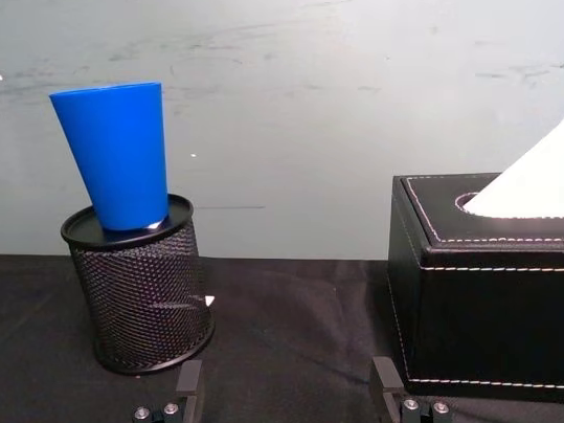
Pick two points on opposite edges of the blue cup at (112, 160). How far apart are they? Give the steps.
Actual size ≈ 8.4 cm
Edges: (105, 86), (119, 231)
Size in the image = √((119 − 105)² + (231 − 86)²) = 146 px
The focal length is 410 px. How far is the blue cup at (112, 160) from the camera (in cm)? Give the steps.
Depth = focal length × actual size / size in the image = 410 × 8.4 / 146 = 23.6 cm
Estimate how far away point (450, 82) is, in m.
0.541
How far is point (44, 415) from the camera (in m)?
0.245
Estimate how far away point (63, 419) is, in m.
0.241
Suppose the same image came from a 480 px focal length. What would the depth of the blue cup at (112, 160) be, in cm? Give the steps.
Depth = focal length × actual size / size in the image = 480 × 8.4 / 146 = 27.6 cm
